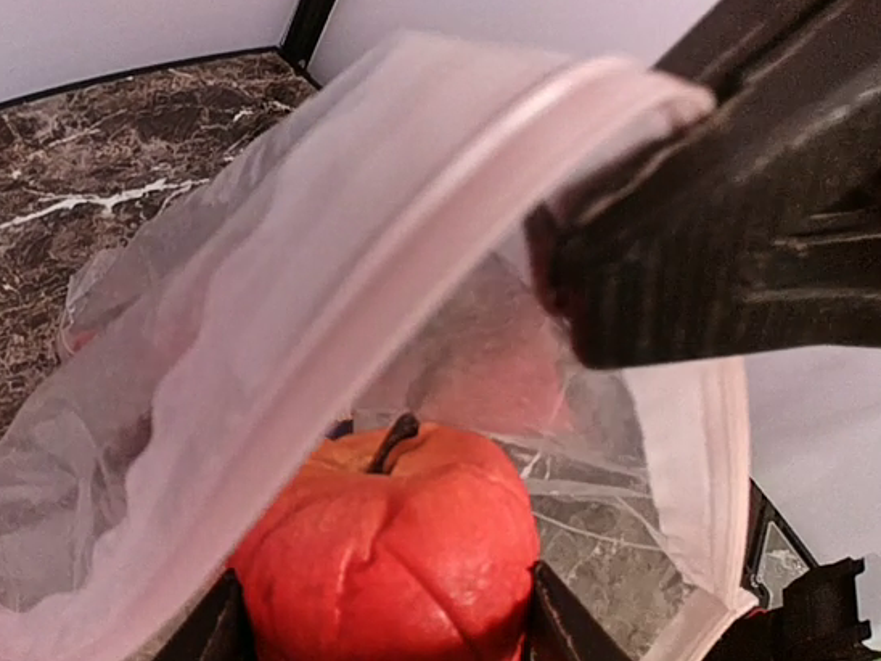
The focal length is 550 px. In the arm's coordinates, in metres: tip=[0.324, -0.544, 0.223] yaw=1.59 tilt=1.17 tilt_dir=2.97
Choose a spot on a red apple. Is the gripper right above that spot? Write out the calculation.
Red apple: pixel (383, 570)
Where the gripper would land: (388, 592)
Error right in the image: about -0.012 m
Error up in the image: about -0.002 m
Image right, in the arm's axes = (cos(yaw), sin(yaw)) = (cos(1.59), sin(1.59)) = (-0.019, 1.000)
Image up, in the arm's axes = (-sin(yaw), cos(yaw)) = (-1.000, -0.019)
Move = error right * image right + error up * image up = -0.012 * (-0.019, 1.000) + (-0.002) * (-1.000, -0.019) = (0.002, -0.012) m
Target = tip + move = (0.324, -0.544) + (0.002, -0.012) = (0.326, -0.556) m
Length of the move = sqrt(0.002^2 + (-0.012)^2) = 0.012 m
Lined up (within 0.02 m)? 0.012 < 0.02, so yes
